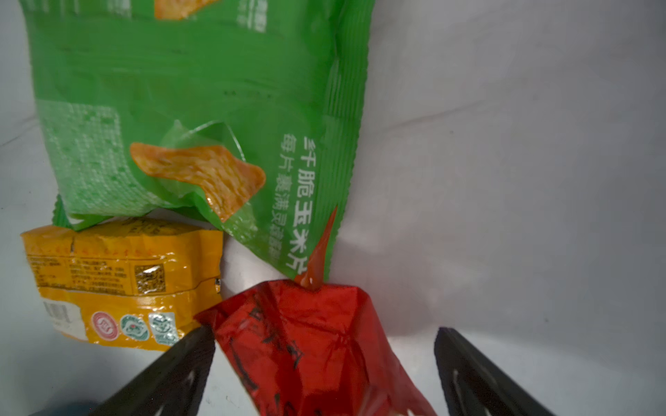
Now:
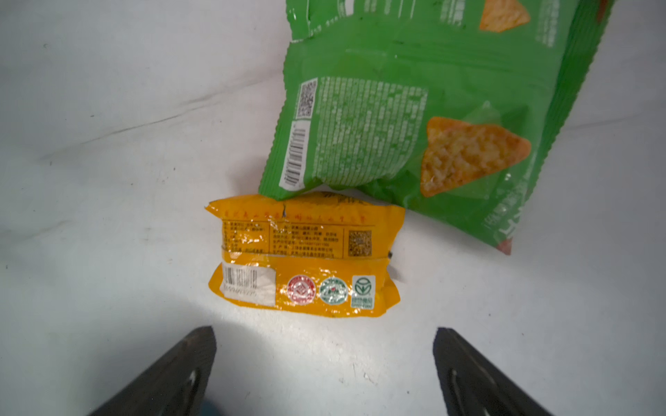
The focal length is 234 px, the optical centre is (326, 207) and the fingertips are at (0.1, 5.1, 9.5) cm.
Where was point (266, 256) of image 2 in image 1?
[68, 292]
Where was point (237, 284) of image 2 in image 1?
[55, 317]
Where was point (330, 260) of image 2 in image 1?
[121, 297]
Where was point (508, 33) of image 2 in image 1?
[195, 18]
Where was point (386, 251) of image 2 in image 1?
[193, 280]
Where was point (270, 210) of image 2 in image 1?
[60, 245]
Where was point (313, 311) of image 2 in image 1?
[126, 345]
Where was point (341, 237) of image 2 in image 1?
[128, 272]
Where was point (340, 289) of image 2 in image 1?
[140, 327]
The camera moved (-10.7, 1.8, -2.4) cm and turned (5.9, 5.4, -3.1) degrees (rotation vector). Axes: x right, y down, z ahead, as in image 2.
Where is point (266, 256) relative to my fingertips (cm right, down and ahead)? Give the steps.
Same point in image 1: (68, 292)
Lens distortion: small
Without the rotation = (68, 292) rotated by (-5.9, -5.4, 3.1) degrees = (-7, 316)
Disparity in x = -7 - 266 = -273 px
Pixels from centre = -7 - 326 = -333 px
Depth = (focal length * move right - pixels from centre * move ahead) / disparity = (234 * (-10.7) - (-333) * (-2.4)) / (-273) = (-2503.8 - 799.2) / (-273) = -3303 / (-273) = 12.1 cm
Right of the camera ≈ -3.1 cm
Down from the camera ≈ 2.3 cm
Offset = (right, down, depth) - fingertips = (-3.1, 2.3, 12.1) - (0.1, 5.1, 9.5) = (-3.2, -2.8, 2.6) cm
Between the fingers? no
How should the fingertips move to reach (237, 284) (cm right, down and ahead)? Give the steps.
Same point in image 1: (55, 317)
Lens distortion: small
Without the rotation = (55, 317) rotated by (-5.9, -5.4, 3.1) degrees = (-30, 347)
Disparity in x = -30 - 237 = -267 px
Pixels from centre = -30 - 326 = -356 px
Depth = (focal length * move right - pixels from centre * move ahead) / disparity = (234 * (-10.7) - (-356) * (-2.4)) / (-267) = (-2503.8 - 854.4) / (-267) = -3358.2 / (-267) = 12.6 cm
Right of the camera ≈ -4.8 cm
Down from the camera ≈ 3.8 cm
Offset = (right, down, depth) - fingertips = (-4.8, 3.8, 12.6) - (0.1, 5.1, 9.5) = (-4.9, -1.3, 3.1) cm
Between the fingers? no
